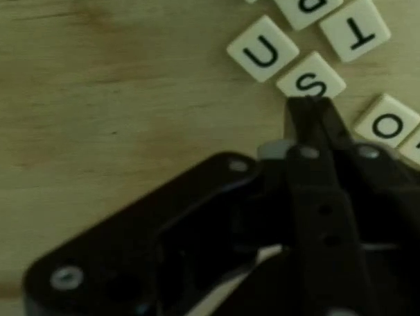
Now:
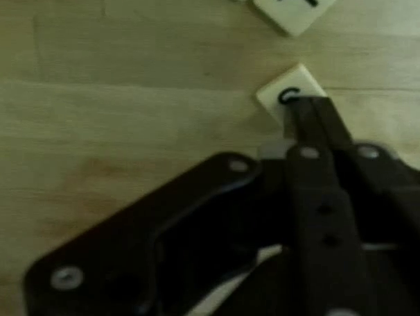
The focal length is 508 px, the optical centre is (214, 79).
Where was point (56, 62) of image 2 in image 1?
hidden
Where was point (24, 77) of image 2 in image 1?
hidden
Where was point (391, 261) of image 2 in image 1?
on the gripper
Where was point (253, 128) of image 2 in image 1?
hidden
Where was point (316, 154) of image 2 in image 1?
on the gripper
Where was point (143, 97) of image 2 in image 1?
hidden
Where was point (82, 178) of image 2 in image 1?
hidden
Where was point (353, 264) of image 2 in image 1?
on the gripper
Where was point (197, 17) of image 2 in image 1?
hidden
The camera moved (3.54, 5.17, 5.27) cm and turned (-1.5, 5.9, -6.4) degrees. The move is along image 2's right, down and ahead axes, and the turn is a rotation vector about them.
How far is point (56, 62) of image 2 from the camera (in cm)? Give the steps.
Same point in image 1: hidden, so can't triangulate
Depth ≈ 16.3 cm
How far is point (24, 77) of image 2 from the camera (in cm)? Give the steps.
Same point in image 1: hidden, so can't triangulate
Depth ≈ 16.6 cm
